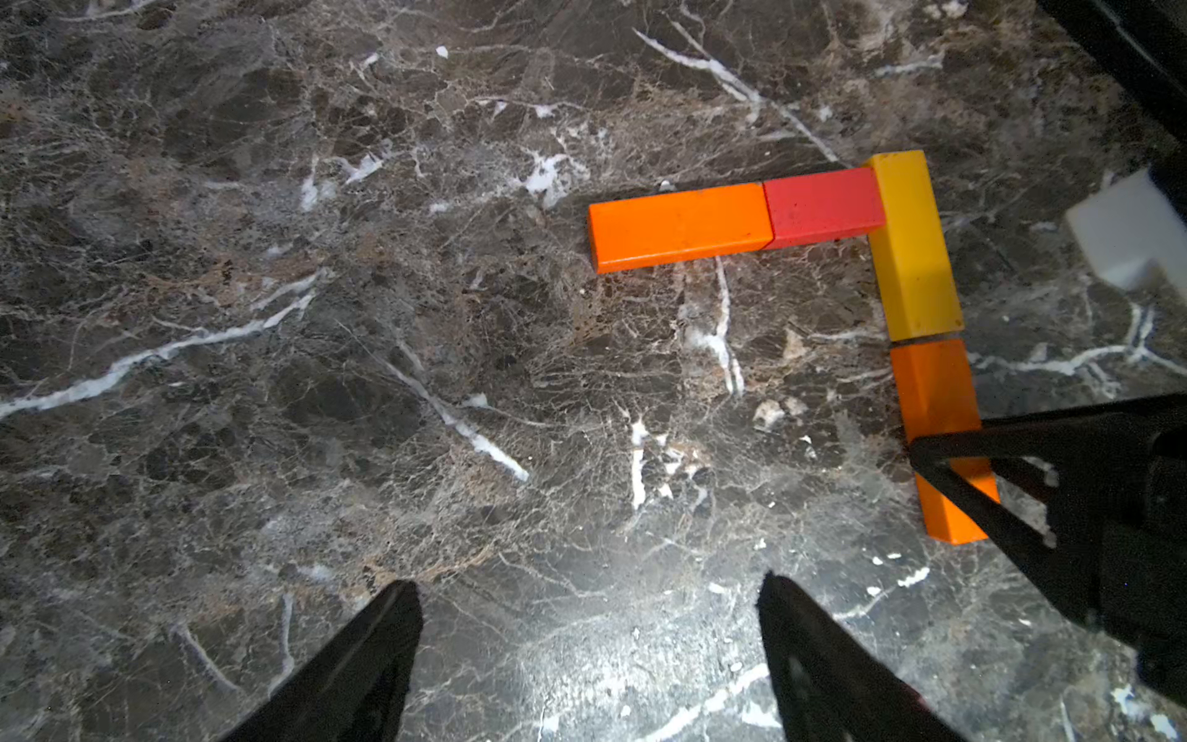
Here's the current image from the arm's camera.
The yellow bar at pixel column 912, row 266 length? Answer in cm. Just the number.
9.0
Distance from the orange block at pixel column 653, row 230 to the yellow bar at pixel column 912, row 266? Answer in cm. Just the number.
13.3
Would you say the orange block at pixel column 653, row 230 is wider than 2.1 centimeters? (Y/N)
Y.
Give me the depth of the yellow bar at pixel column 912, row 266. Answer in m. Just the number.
0.209
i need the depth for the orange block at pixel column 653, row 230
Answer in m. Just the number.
0.202
